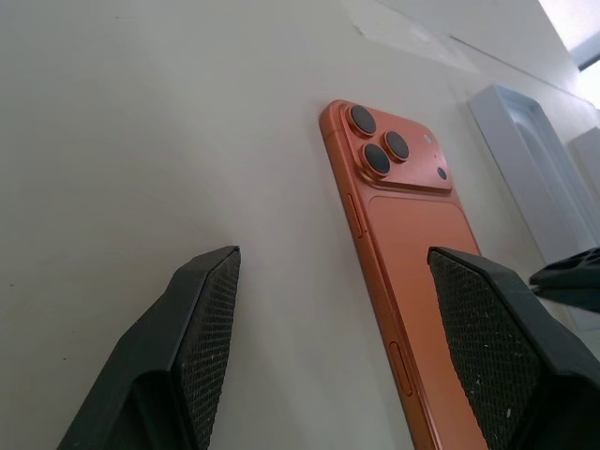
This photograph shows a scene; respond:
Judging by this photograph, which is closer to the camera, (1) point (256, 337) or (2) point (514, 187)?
(1) point (256, 337)

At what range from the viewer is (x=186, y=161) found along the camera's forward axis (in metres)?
0.110

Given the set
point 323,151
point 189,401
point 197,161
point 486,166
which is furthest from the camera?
point 486,166

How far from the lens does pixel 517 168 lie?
262 millimetres

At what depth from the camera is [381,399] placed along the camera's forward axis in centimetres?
11.9

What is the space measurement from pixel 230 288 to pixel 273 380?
29 mm

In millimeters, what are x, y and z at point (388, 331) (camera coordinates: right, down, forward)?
(31, 36, 128)

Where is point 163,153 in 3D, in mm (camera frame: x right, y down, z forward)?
(-40, -22, 108)

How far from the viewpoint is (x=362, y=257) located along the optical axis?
0.138 m

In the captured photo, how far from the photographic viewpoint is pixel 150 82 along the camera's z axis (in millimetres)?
114

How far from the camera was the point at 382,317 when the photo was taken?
129mm

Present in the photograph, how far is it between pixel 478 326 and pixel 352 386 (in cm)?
5.3

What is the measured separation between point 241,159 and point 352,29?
140 millimetres

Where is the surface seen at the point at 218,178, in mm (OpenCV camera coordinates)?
(-25, -15, 115)

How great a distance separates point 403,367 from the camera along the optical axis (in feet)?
0.401

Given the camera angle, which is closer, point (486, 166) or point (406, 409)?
point (406, 409)

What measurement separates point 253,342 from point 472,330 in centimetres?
5.4

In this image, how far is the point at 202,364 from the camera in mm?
68

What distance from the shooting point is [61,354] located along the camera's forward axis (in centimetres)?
7.7

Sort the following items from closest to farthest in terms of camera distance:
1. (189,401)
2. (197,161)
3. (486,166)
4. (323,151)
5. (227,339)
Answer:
(189,401), (227,339), (197,161), (323,151), (486,166)

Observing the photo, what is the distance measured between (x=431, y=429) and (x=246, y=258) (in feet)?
0.261

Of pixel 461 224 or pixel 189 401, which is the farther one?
pixel 461 224

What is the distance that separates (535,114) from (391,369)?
1.063 feet
